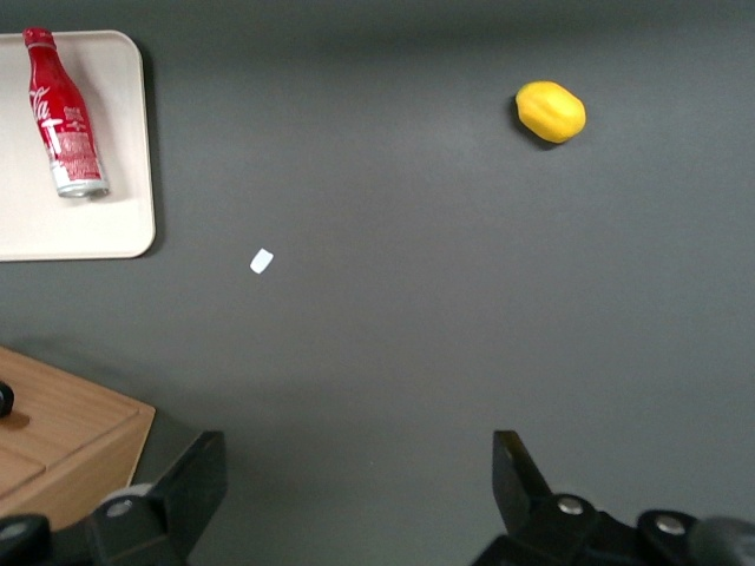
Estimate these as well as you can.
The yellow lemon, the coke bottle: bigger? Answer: the coke bottle
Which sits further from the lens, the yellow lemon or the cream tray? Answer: the cream tray
